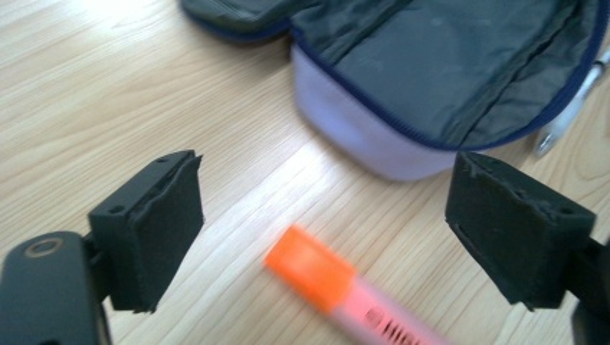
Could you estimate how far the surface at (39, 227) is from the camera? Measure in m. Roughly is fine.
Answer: 0.16m
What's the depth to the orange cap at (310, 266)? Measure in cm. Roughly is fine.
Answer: 15cm
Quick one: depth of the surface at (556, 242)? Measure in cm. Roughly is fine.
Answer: 7cm
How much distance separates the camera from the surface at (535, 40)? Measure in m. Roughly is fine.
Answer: 0.21m
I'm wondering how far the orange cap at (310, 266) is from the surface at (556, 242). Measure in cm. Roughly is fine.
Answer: 10cm
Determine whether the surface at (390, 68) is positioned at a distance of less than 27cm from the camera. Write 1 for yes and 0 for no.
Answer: 1
